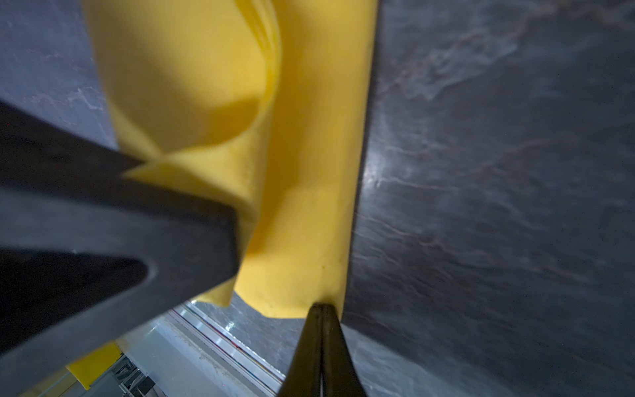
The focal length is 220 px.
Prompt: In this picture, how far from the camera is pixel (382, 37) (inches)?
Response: ~2.0 inches

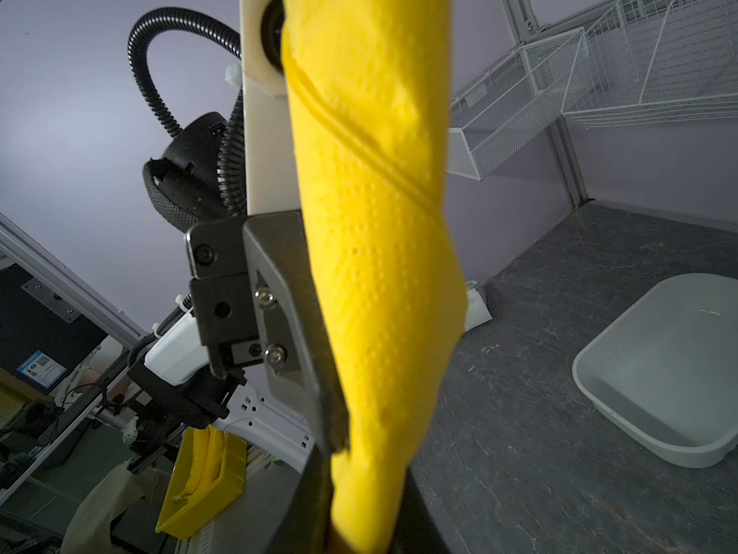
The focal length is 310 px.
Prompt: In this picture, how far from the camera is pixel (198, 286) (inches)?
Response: ~4.7 inches

